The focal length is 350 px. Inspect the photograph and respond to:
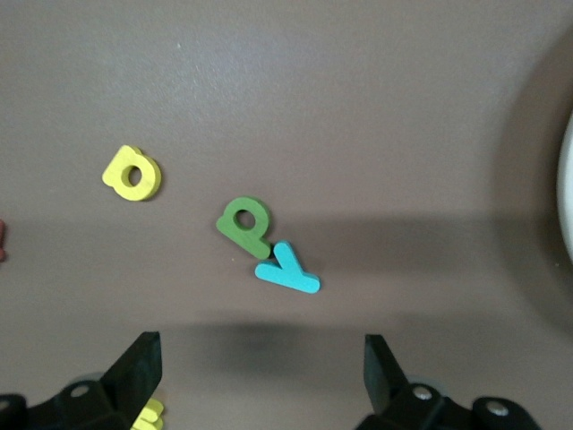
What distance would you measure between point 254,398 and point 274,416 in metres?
0.016

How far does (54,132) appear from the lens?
18.5 cm

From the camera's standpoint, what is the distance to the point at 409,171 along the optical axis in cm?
17.7

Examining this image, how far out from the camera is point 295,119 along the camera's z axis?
0.177m

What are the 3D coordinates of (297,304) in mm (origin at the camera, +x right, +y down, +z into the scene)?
(5, 49, 192)

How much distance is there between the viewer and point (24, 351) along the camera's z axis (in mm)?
207

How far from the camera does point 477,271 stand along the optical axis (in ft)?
0.599

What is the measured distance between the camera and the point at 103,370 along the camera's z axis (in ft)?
0.676

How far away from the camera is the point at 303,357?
0.197 metres

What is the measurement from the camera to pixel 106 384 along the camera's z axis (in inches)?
4.42

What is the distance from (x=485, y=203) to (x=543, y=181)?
0.096 ft

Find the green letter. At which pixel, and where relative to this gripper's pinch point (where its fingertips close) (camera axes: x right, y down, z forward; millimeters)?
[243, 221], offset (-13, -57, 23)

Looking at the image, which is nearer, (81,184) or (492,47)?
(492,47)

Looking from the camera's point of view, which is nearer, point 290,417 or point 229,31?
point 229,31

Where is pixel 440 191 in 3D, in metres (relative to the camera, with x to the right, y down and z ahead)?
(0.078, -0.013, 0.178)

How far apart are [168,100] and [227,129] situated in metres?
0.034

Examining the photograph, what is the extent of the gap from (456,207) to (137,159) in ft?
0.544
